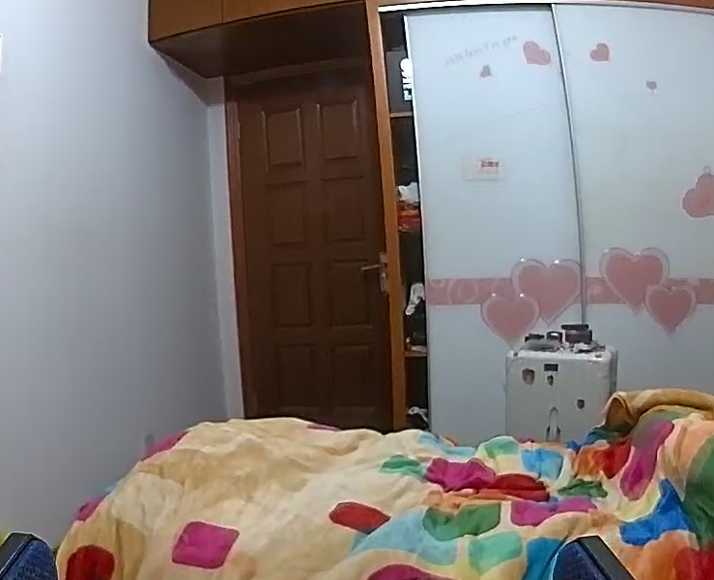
How far back is the spot at [328, 182] relative to the spot at [175, 445], as seen by the camera?
1.92 metres.
Would the spot at [515, 382] be farther from the viewpoint than the spot at [241, 559]?
Yes.
Give me the depth of the spot at [453, 67].
2.29 metres.
the depth at the spot at [603, 440]?
1.24 metres.
Tell me the distance from the camera to the spot at [428, 283].
2.34 metres.
Any idea how far the spot at [428, 283] is from the spot at [241, 559]?
1.70 metres.
